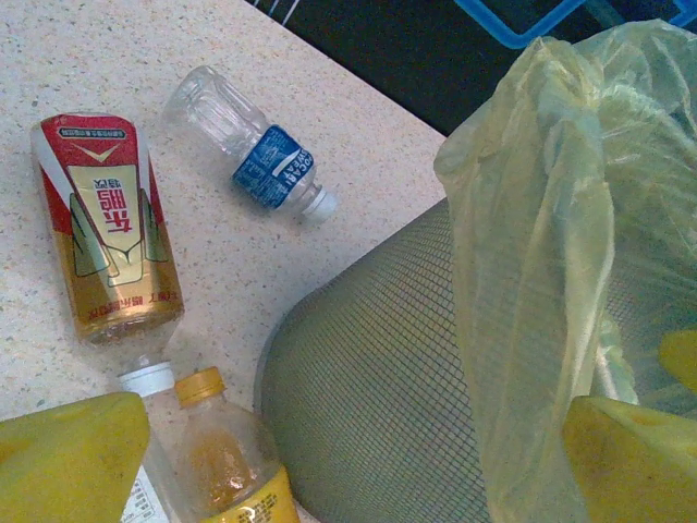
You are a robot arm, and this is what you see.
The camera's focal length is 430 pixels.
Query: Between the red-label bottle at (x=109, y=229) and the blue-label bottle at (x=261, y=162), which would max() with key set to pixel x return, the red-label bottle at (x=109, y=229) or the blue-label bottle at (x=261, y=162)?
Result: The blue-label bottle.
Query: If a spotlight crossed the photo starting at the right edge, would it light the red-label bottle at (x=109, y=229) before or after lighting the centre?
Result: After.
